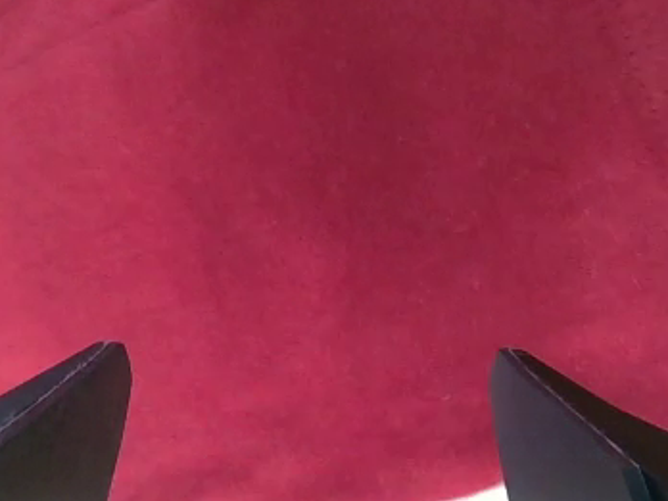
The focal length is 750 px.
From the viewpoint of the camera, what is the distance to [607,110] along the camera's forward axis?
161 millimetres

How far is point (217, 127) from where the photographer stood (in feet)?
0.600

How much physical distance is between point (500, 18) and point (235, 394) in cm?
11.9

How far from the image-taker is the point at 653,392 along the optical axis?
179mm

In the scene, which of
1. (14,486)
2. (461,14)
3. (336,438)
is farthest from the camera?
(336,438)

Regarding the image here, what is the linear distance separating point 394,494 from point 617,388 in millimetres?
67

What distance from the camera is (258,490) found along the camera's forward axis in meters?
0.218

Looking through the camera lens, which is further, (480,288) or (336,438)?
(336,438)

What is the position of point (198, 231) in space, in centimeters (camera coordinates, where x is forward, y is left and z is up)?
(19.4, 3.5, 0.5)

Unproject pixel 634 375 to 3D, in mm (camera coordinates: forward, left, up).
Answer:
(178, -71, -30)

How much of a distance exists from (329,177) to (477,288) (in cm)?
4.4

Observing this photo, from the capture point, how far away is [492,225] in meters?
0.175

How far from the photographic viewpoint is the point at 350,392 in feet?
0.653

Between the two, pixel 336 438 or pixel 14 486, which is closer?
pixel 14 486

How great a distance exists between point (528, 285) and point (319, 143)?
5.9 centimetres

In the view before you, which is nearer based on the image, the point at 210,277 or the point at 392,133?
the point at 392,133

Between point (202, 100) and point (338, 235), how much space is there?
0.152 ft

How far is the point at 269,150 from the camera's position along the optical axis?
0.182 metres

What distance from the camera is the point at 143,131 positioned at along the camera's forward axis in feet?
0.618

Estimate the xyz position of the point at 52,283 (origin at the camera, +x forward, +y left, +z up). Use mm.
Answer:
(211, 80, -9)

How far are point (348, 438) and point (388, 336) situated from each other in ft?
0.111

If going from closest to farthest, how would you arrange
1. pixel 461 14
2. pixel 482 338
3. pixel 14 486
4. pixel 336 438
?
1. pixel 14 486
2. pixel 461 14
3. pixel 482 338
4. pixel 336 438

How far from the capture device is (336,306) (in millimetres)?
191
